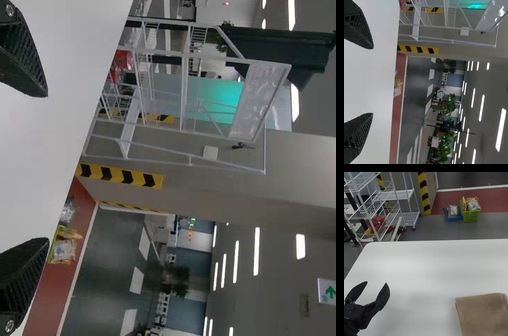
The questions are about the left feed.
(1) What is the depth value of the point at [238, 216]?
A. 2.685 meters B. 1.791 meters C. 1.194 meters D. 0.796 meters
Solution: A
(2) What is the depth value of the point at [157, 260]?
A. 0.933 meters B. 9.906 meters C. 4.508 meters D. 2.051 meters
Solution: B
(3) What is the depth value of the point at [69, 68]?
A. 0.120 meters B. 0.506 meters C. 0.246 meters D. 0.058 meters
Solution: B
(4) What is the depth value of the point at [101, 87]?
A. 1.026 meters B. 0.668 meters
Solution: B
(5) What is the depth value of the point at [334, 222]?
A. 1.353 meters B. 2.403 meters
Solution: B
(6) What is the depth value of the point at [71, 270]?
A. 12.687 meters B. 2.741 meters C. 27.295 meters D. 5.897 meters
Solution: B
